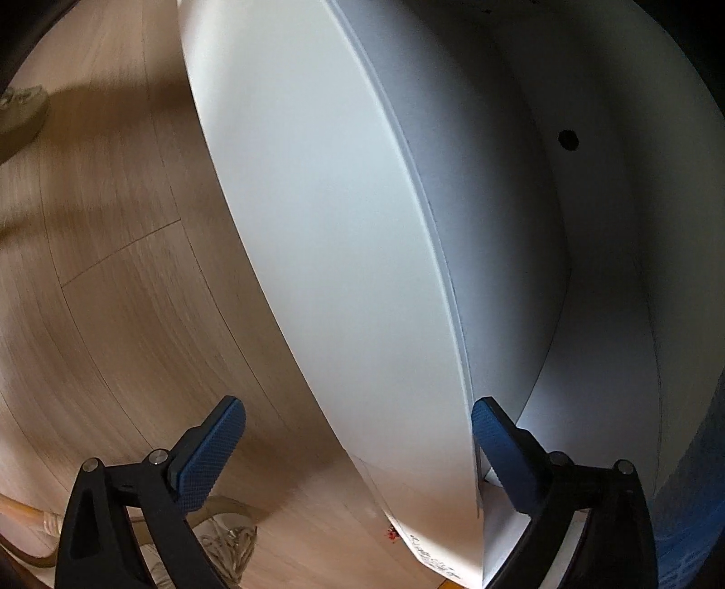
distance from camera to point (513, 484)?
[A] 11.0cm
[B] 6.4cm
B

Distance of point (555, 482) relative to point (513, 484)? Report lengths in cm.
1.7cm

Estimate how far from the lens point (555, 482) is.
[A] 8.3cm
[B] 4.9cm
B

